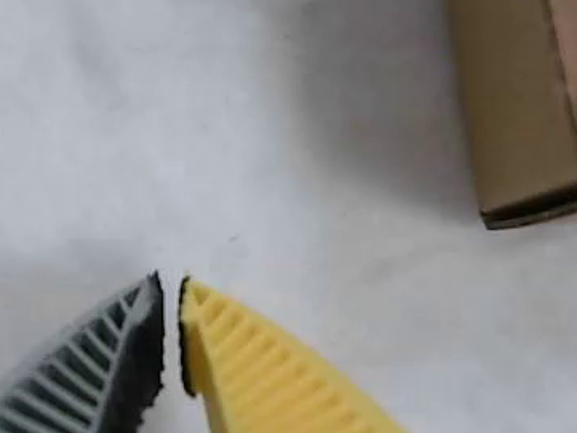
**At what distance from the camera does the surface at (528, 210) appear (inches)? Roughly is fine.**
5 inches.

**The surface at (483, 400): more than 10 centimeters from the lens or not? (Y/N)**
Y.

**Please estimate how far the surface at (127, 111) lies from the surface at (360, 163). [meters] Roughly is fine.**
0.05 meters.

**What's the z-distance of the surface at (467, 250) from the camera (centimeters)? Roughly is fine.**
16 centimeters.

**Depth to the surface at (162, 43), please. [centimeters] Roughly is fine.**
16 centimeters.

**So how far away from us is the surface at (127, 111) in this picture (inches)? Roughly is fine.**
6 inches.

